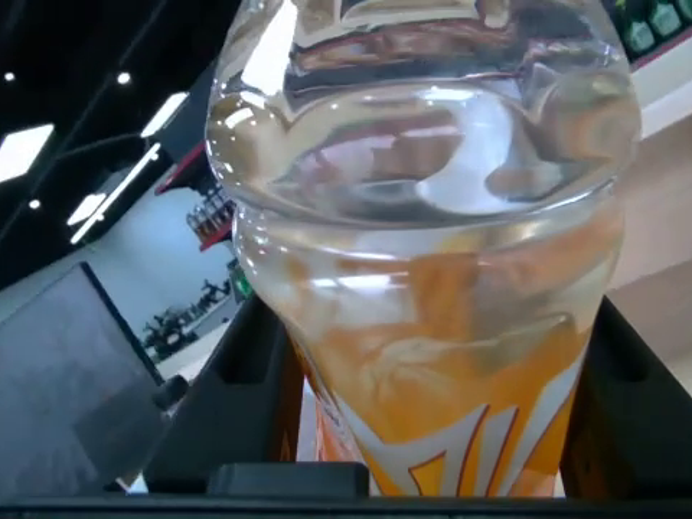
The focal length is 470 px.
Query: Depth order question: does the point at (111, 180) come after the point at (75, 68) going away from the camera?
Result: Yes
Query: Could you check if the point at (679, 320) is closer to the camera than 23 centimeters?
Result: No
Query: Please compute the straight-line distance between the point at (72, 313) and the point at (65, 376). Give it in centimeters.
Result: Approx. 8.6 centimeters
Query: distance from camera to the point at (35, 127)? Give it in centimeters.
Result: Approx. 288.7 centimeters
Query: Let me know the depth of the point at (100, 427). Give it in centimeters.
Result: Approx. 63.7 centimeters
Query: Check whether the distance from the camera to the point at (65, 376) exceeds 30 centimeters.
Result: Yes
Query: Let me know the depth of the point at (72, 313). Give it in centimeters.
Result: Approx. 63.4 centimeters
